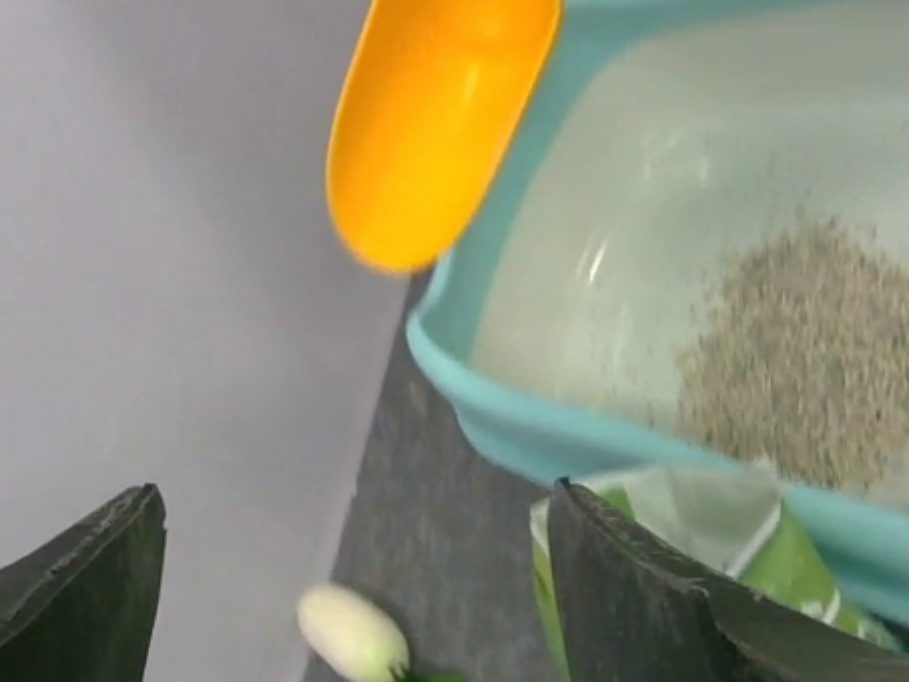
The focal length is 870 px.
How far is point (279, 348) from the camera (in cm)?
76.7
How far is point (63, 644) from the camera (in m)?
0.097
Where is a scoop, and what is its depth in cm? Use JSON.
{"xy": [462, 21], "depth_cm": 28.5}
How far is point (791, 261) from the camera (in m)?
0.559
